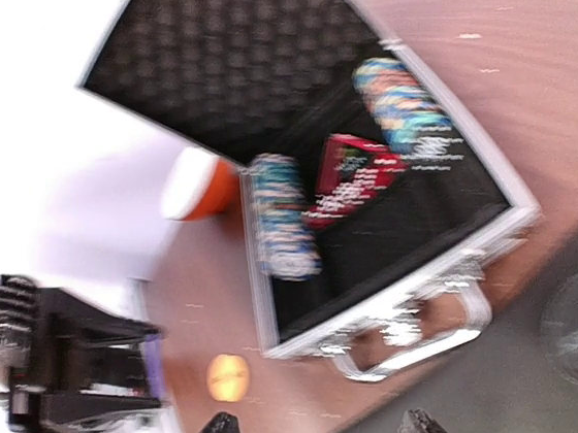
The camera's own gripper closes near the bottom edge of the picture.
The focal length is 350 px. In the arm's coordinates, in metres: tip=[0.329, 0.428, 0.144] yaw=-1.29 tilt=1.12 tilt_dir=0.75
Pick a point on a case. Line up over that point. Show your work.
Case: pixel (246, 74)
Going straight down, the gripper lands at: (465, 414)
Offset right in the image ≈ -0.091 m
Offset up in the image ≈ 0.278 m
Image right, in the arm's axes = (cos(yaw), sin(yaw)) = (cos(-1.29), sin(-1.29)) = (0.277, -0.961)
Image up, in the arm's axes = (-sin(yaw), cos(yaw)) = (0.961, 0.277)
Move = offset right × image right + offset up × image up = -0.091 × (0.277, -0.961) + 0.278 × (0.961, 0.277) = (0.242, 0.164) m
New position = tip + move = (0.329, 0.428) + (0.242, 0.164) = (0.571, 0.592) m
Distance to move = √(0.242² + 0.164²) = 0.292 m
Already lined up (within 0.02 m)? 0.292 ≥ 0.02, so no
